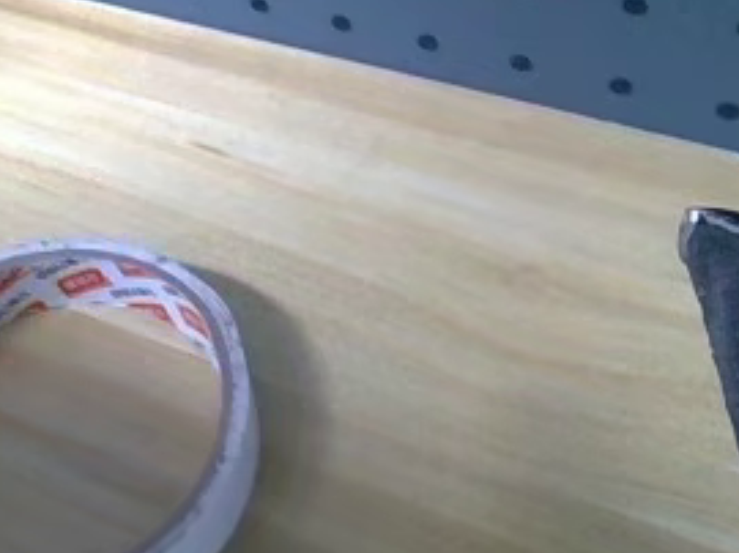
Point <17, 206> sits 264 millimetres from the camera.
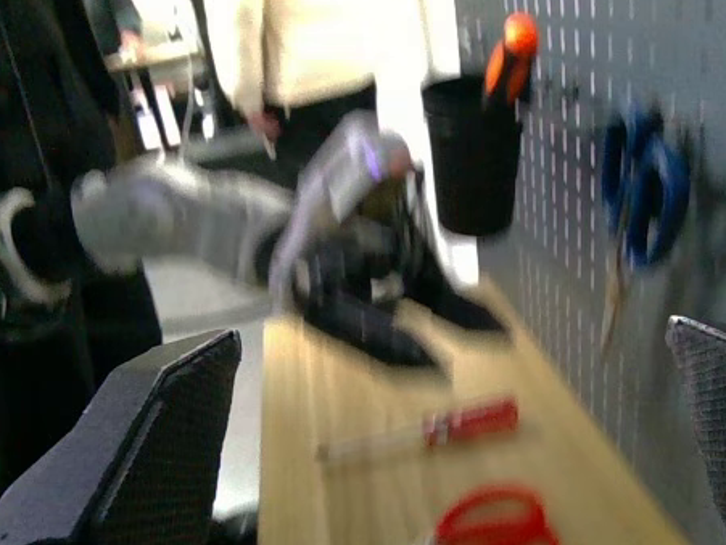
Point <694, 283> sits 318 millimetres from the camera.
